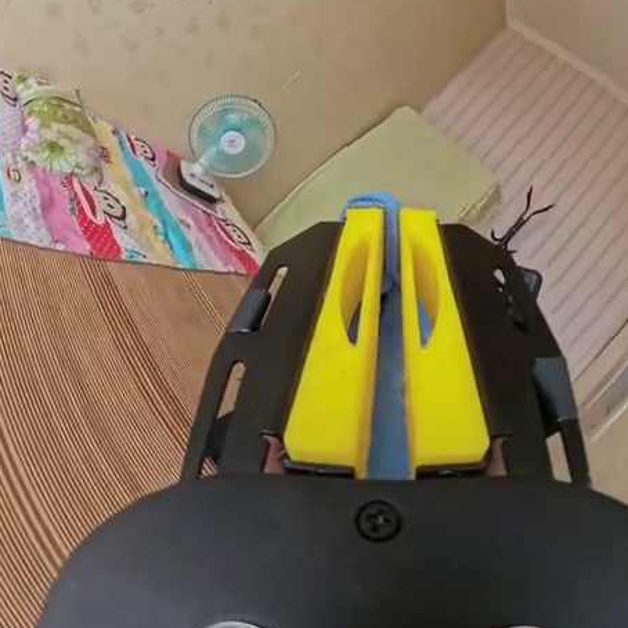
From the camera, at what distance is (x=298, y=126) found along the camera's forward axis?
1.96m

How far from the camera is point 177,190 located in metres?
1.42

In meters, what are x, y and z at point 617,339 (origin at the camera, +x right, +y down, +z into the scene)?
(1.901, 0.268, 2.038)

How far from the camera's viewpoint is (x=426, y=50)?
6.545ft

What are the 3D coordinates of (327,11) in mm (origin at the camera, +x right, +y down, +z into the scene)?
(1, -1351, 1436)

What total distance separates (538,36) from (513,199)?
136.9cm

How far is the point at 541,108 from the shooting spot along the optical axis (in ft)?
7.03

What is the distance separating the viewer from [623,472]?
1.08 m

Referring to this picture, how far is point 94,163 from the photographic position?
3.513ft

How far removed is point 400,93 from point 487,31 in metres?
0.92

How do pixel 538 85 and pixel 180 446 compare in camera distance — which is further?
pixel 538 85

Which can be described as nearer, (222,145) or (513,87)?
(222,145)

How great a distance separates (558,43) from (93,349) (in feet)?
10.59

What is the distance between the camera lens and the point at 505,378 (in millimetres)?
72

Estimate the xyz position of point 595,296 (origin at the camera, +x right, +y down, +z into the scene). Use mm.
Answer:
(1771, -29, 2086)

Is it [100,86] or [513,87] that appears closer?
[100,86]

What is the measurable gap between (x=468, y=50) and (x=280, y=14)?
1.66 meters

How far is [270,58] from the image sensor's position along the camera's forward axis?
1509 millimetres

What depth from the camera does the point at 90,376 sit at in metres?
0.65

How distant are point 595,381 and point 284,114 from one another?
8.142ft

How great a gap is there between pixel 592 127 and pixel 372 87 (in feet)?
5.21

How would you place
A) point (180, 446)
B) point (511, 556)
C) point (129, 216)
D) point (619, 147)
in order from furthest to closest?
1. point (619, 147)
2. point (129, 216)
3. point (180, 446)
4. point (511, 556)

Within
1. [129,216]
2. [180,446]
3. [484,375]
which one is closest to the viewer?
[484,375]
